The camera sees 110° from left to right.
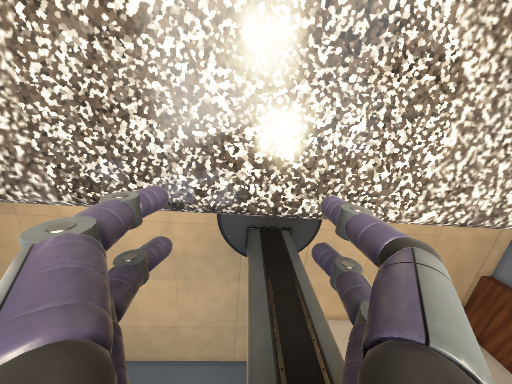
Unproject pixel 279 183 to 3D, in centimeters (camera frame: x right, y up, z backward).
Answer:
(2.6, 1.0, -20.2)

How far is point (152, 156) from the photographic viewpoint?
0.19 meters

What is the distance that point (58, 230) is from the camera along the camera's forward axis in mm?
67

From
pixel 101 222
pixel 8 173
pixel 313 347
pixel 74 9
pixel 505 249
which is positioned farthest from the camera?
pixel 505 249

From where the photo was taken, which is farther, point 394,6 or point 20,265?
point 394,6

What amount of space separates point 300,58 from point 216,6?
0.08 m

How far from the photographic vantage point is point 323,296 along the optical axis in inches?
59.66

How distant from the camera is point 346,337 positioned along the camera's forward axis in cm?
146.0

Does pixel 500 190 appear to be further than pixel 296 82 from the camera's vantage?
Yes

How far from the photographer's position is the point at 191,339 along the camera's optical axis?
63.13 inches

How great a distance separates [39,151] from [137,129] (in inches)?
4.04

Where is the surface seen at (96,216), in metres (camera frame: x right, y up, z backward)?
(-0.074, -0.011, -0.083)

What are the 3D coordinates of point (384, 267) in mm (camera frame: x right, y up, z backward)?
(49, -29, -68)

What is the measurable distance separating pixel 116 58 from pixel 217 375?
228.4cm

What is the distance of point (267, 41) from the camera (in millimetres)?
161

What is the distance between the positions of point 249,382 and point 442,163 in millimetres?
532

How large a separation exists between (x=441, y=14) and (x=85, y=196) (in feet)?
1.28

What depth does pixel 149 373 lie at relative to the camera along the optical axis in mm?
1579

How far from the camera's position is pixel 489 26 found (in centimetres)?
16.5

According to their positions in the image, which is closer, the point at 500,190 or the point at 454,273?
the point at 500,190

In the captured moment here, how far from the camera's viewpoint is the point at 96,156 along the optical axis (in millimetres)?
185

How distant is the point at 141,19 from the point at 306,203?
0.759ft

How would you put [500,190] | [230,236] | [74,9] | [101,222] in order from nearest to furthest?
1. [101,222]
2. [74,9]
3. [500,190]
4. [230,236]
